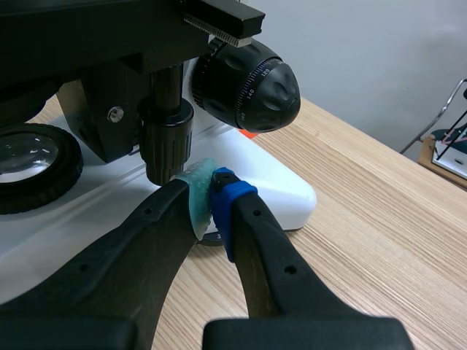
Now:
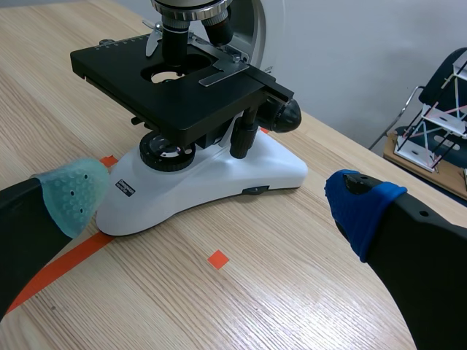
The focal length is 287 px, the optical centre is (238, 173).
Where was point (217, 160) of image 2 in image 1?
[133, 184]
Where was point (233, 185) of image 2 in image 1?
hidden
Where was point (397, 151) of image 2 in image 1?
[436, 160]
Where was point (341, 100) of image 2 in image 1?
[365, 99]
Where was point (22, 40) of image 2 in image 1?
out of view
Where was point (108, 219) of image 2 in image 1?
out of view
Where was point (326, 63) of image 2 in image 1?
[347, 54]
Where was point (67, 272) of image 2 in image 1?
out of view
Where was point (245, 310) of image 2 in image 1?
out of view
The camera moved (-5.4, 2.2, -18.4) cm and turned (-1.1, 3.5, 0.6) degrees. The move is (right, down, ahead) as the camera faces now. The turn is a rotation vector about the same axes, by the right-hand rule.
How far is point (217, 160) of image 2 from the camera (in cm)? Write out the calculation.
Match in image 1: (133, 184)
Lens distortion: small
With the camera's turn undone = (133, 184) rotated by (1.1, -3.5, -0.6) degrees = (113, 180)
Shift in x = 113 - 217 = -104 px
Pixels from centre = 113 - 238 = -125 px
Depth = (focal length * move right - pixels from centre * move ahead) / shift = (287 * (-5.4) - (-125) * (-18.4)) / (-104) = (-1549.8 - 2300) / (-104) = -3849.8 / (-104) = 37.0 cm
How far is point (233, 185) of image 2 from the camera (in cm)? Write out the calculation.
Match in image 1: hidden, so can't triangulate
Depth by eye ≈ 38.1 cm
